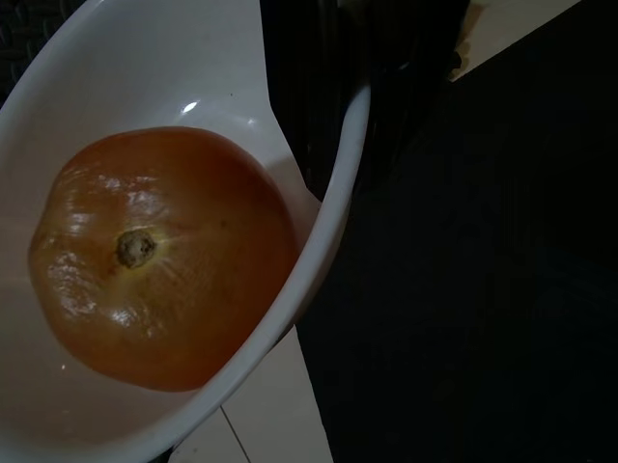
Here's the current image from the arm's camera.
<question>What's the distance to the white bowl at 192,87 from the camera position? A rough figure will do. Use a full sentence.</question>
<answer>The distance from the camera to the white bowl at 192,87 is 6 in.</answer>
<question>Which one is more in the foreground, the orange-red tomato at 159,256 or point 430,273? Use a full sentence.</question>
<answer>From the camera's viewpoint, the closer of the orange-red tomato at 159,256 and point 430,273 is the orange-red tomato at 159,256.</answer>
<question>Farther one, point 17,117 or point 372,92? Use a full sentence.</question>
<answer>Of point 17,117 and point 372,92, the one with the larger depth is point 17,117.</answer>
<question>Which sits further from the lens, point 35,253 or point 177,26? Use a full sentence.</question>
<answer>Between point 177,26 and point 35,253, the object deeper in the scene is point 177,26.</answer>
<question>distance from camera to point 201,47? A rough figure will do. Tell me briefly.</question>
<answer>Point 201,47 appears at a camera distance of 6 in.</answer>
<question>I need to know if point 179,347 is closer than 3 in to the camera.</question>
<answer>nope</answer>
<question>what is distance between the orange-red tomato at 159,256 and the white bowl at 192,87
A rough figure will do. Use a full sentence.</question>
<answer>Going straight from the orange-red tomato at 159,256 to the white bowl at 192,87 covers 4 in.</answer>
